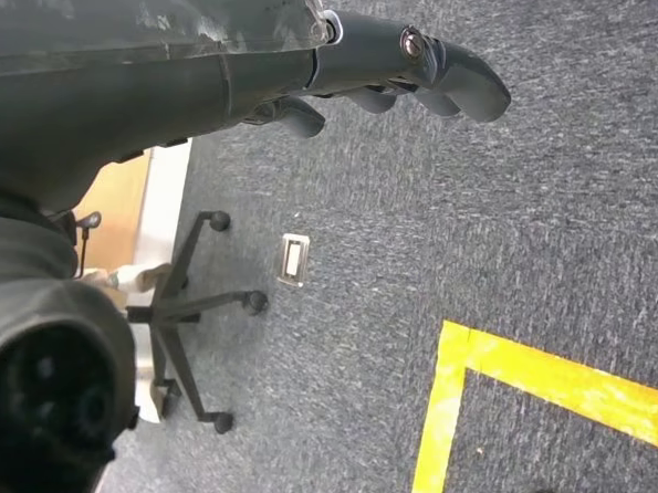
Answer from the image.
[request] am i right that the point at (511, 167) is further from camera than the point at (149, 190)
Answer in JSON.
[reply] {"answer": false}
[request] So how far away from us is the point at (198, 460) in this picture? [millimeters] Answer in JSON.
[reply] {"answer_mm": 1333}
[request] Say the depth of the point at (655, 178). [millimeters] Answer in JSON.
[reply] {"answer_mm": 462}
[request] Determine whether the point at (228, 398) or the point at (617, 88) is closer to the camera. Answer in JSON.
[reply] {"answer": "point at (617, 88)"}
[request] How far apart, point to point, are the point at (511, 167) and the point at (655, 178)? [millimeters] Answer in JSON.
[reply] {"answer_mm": 174}
